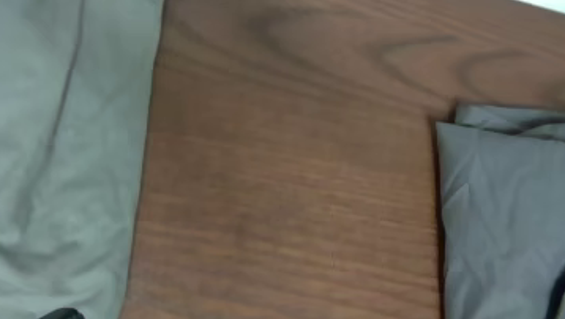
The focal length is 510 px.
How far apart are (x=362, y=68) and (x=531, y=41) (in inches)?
8.16

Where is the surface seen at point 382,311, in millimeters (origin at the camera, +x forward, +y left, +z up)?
(408, -81, -123)

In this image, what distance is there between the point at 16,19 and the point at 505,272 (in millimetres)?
430

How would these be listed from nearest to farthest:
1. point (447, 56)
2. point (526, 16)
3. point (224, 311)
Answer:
point (224, 311) → point (447, 56) → point (526, 16)

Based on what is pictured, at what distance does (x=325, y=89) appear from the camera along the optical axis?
0.453m

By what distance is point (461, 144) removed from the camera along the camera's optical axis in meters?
0.449

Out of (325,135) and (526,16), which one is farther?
(526,16)

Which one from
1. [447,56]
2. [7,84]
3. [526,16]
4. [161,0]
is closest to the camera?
[7,84]

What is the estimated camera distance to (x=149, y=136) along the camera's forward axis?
405 millimetres

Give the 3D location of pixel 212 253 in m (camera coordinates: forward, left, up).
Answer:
(0.392, 0.051, -0.070)

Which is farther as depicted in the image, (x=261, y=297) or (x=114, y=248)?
(x=261, y=297)

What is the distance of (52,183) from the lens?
0.356m

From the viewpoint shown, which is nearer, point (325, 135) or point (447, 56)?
point (325, 135)

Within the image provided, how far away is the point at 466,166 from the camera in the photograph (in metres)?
0.446

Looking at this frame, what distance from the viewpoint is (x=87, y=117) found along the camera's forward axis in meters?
0.374

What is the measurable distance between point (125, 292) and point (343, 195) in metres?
0.182

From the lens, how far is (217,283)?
1.268 feet

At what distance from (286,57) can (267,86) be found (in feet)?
0.110

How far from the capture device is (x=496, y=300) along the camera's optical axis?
1.409 feet

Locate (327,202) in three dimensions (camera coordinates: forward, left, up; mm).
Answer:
(424, -38, -36)

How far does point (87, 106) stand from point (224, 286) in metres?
0.162

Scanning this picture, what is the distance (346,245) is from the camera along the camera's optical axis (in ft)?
1.368

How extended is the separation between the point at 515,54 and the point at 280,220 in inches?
12.26
